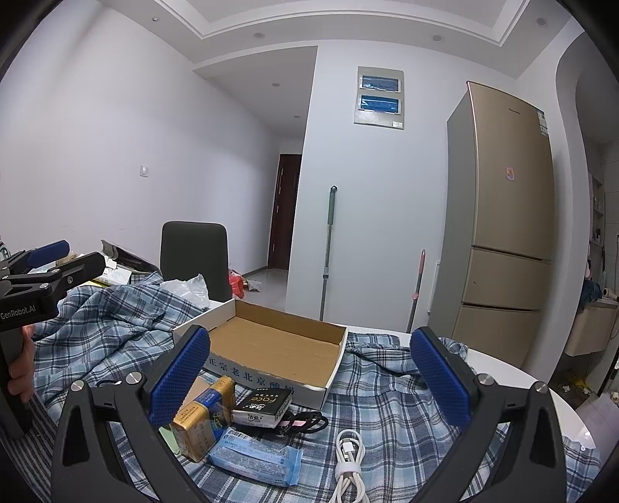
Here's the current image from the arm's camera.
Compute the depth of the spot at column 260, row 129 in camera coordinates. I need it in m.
It's 3.250 metres away.
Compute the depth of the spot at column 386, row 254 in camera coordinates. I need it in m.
It's 1.390 metres away.
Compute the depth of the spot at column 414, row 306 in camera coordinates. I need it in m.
It's 1.073 metres away.
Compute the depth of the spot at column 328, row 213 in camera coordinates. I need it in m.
It's 1.437 metres away.
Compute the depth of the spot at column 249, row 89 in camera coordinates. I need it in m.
It's 2.181 metres away.
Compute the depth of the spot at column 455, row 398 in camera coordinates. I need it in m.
It's 0.062 metres away.
